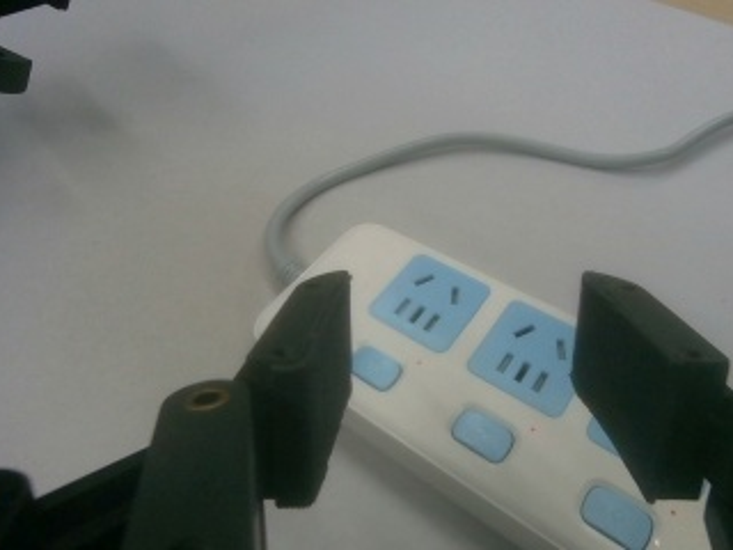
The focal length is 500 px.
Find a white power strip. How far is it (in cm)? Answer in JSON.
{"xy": [466, 406], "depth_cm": 15.3}
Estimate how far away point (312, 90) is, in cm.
32.2
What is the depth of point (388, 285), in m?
0.18
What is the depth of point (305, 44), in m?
0.36
